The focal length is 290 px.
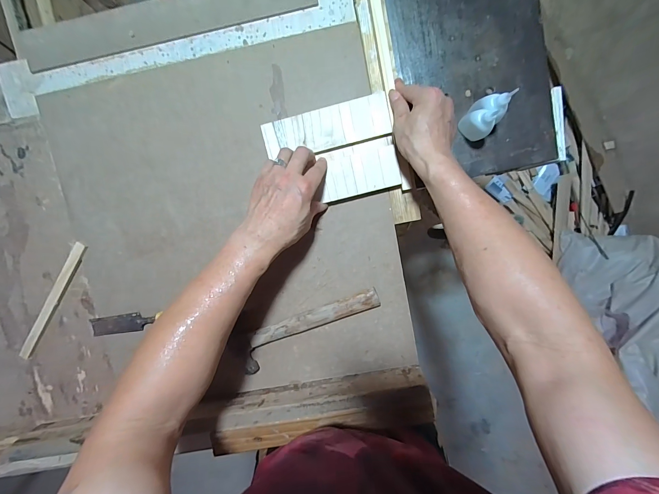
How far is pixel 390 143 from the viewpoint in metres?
0.445

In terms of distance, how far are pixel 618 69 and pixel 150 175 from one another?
161.2 cm

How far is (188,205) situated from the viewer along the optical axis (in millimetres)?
485

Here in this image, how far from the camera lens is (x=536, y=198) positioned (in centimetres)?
122.1

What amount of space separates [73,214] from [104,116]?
0.176 metres

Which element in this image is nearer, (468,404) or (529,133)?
(529,133)

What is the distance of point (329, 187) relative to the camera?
0.452m

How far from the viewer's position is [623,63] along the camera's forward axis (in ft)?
3.534

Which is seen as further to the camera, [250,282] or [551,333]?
[250,282]

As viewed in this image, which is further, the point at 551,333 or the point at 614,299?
the point at 614,299

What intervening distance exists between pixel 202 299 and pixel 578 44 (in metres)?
1.681

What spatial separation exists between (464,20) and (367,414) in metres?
0.641

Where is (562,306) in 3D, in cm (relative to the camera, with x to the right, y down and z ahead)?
(21.1, 5.4, 26.4)

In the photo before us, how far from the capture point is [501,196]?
4.108 feet

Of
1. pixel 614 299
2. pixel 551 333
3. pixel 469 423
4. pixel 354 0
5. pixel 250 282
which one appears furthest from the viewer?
pixel 469 423

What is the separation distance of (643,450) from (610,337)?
143.2 cm

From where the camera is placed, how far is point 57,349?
52.6cm

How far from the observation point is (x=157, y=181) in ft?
1.582

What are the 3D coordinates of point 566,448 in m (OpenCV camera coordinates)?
(0.167, 0.143, 0.205)

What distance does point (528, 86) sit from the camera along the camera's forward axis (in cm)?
47.0

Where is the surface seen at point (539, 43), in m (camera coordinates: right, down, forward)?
(0.337, -0.327, 0.465)

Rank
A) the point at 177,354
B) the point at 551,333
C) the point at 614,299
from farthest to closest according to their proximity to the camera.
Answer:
1. the point at 614,299
2. the point at 177,354
3. the point at 551,333

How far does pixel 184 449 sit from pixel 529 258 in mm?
597
